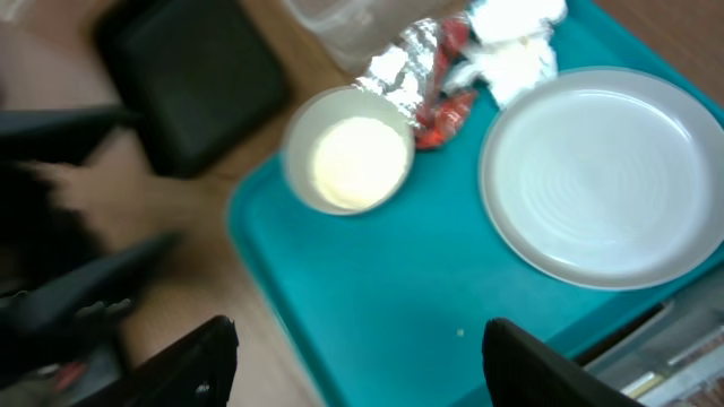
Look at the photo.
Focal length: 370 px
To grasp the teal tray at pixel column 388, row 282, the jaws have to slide right.
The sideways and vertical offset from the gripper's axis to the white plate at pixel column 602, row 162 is 208 millimeters to the right and 28 millimeters down.
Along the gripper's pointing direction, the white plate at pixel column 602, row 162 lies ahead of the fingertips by 228 millimeters.
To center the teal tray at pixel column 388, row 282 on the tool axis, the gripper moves 26 millimeters to the right and 139 millimeters down.
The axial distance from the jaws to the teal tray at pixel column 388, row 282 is 209 millimeters.
